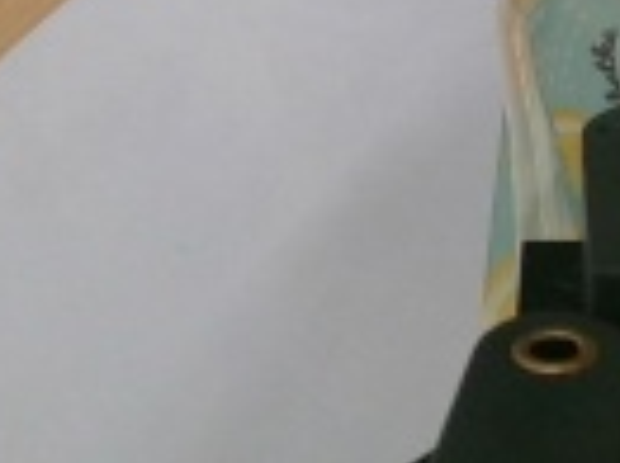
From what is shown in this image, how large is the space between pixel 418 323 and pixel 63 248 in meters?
0.115

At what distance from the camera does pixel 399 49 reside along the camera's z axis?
316 mm

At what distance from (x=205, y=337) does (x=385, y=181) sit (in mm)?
63

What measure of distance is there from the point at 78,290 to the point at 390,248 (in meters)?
0.092

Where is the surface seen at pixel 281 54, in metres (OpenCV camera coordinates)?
(-0.008, -0.056, 0.334)

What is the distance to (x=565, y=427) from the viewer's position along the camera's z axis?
6.4 centimetres

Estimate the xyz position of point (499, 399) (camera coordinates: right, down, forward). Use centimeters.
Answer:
(1.2, 1.1, 6.8)

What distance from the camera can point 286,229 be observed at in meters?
0.299

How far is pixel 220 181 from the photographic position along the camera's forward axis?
1.040 feet

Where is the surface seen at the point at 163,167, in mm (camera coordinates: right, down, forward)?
(-42, -20, 328)

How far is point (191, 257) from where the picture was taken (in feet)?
1.009

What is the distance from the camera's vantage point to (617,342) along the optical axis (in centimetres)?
7.2

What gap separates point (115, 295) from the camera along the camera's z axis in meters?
0.312

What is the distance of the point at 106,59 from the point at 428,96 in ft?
0.386

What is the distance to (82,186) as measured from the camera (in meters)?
0.337

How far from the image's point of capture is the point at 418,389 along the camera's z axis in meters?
0.260
